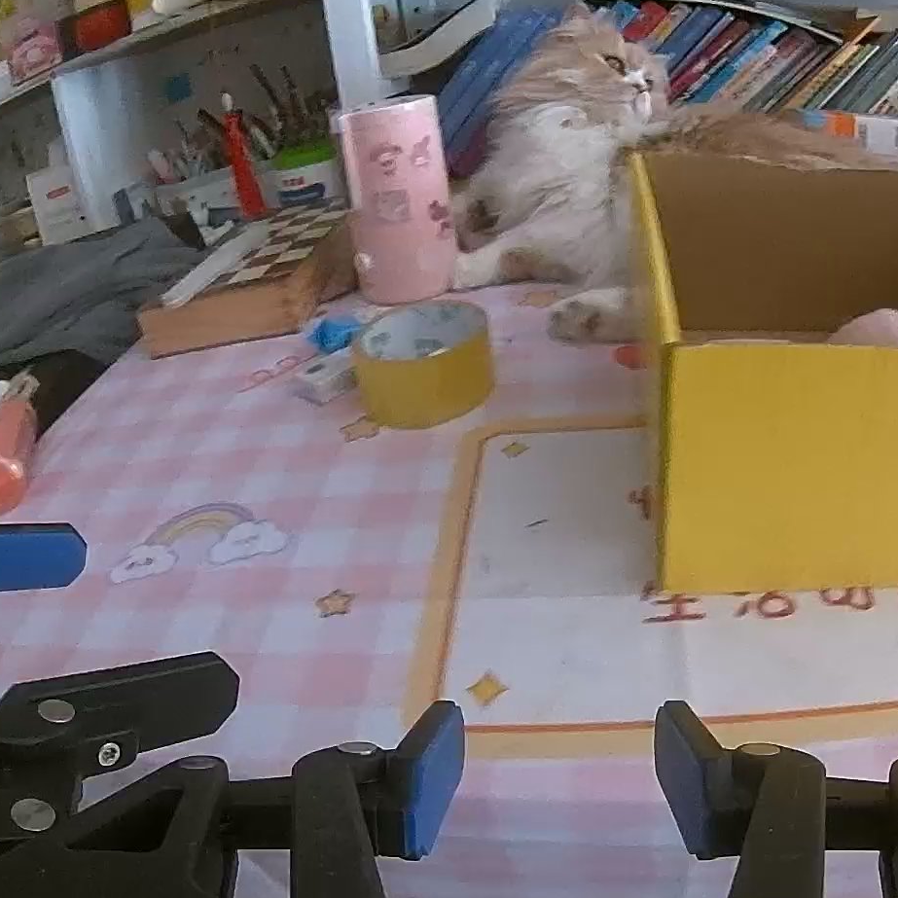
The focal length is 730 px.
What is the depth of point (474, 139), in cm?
68.8
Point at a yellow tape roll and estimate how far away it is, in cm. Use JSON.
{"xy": [423, 366], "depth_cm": 38.4}
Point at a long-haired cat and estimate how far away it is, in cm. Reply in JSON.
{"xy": [578, 167], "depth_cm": 52.6}
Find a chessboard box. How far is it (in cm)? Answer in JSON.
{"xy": [247, 284], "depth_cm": 51.1}
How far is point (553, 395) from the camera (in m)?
0.420
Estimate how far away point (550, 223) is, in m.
0.538
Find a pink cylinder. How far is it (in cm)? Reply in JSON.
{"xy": [394, 197], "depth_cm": 49.4}
